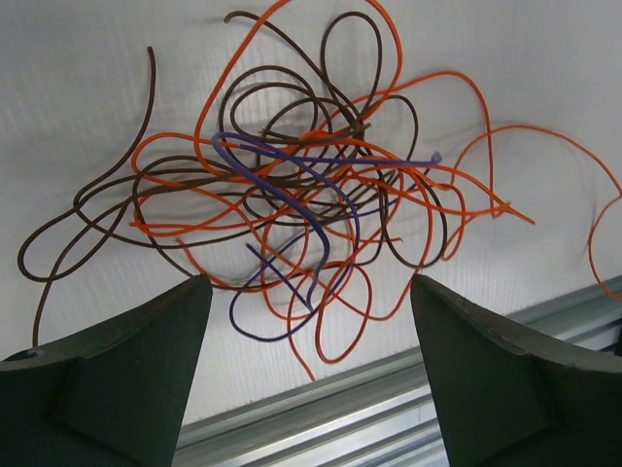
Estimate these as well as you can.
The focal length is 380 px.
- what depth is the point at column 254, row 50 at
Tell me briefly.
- Its depth is about 0.165 metres.
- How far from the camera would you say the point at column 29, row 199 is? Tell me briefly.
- I'd say 0.159 metres.
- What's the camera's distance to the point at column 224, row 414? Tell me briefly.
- About 0.233 metres from the camera.
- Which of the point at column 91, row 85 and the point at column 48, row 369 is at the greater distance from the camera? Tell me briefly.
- The point at column 91, row 85 lies farther out.
